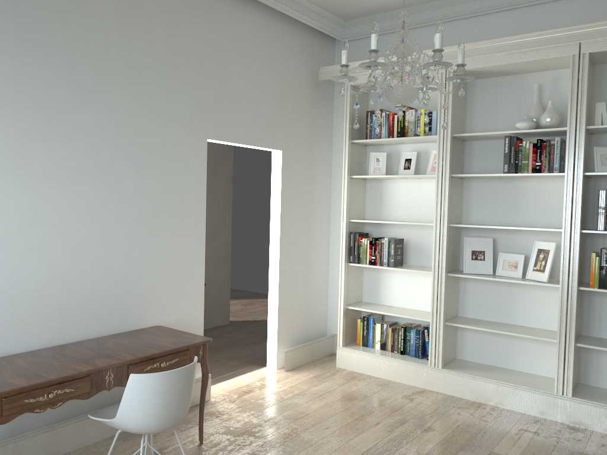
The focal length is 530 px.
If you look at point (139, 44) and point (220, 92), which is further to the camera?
point (220, 92)

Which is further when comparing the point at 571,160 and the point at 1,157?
the point at 571,160

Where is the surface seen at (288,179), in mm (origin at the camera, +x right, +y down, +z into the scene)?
(-134, -445, 4841)

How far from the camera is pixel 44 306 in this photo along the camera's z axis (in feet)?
10.1

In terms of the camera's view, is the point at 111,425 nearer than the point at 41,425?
Yes

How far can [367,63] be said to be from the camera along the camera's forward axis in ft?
7.03

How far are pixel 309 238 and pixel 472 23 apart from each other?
2.40 metres

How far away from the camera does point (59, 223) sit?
3.12m

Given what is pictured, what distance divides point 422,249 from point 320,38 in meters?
2.27

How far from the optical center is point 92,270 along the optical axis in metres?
3.30

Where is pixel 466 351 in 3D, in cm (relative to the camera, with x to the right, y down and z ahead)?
(142, 108, 460)

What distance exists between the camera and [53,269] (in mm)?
3107

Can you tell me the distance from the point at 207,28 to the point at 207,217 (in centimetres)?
269

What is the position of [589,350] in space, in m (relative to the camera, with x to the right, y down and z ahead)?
(2.19, 0.94, 4.02)

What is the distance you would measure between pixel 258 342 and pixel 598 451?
3.39 m

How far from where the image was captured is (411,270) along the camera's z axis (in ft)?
14.9

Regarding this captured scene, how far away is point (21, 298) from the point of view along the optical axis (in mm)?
2968

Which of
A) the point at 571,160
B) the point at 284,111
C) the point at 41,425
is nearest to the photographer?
the point at 41,425

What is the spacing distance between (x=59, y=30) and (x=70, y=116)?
19.4 inches

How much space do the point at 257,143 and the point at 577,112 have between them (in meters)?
2.45

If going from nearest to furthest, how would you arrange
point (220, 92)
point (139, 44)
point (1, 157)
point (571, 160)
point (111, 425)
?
point (111, 425)
point (1, 157)
point (139, 44)
point (571, 160)
point (220, 92)

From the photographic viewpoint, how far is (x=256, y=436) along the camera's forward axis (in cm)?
342

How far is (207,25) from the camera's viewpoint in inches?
156
